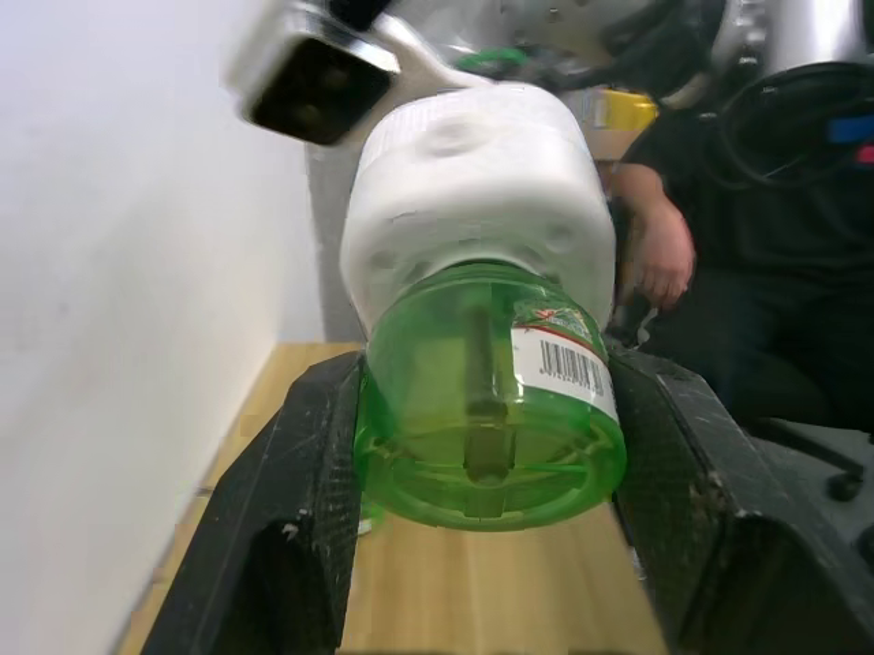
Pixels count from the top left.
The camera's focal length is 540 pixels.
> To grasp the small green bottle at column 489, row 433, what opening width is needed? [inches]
roughly 1.4 in
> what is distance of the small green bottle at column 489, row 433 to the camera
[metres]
roughly 0.070 m
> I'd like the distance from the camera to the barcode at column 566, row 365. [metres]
roughly 0.076 m
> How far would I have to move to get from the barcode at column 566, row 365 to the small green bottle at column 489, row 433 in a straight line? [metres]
roughly 0.015 m
